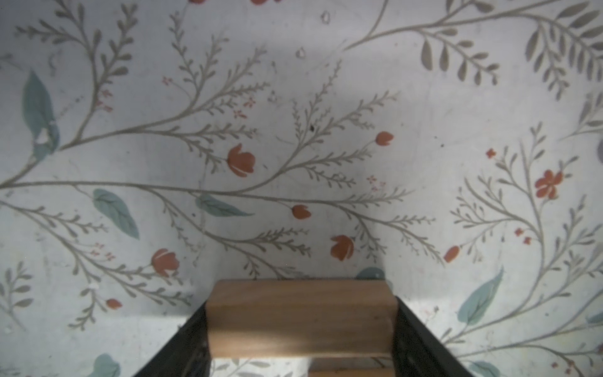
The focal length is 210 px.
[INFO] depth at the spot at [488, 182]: 93 mm.
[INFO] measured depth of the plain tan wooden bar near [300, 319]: 84 mm.
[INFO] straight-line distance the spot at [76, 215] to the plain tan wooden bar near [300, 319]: 98 mm.
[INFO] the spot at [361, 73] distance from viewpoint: 81 mm.
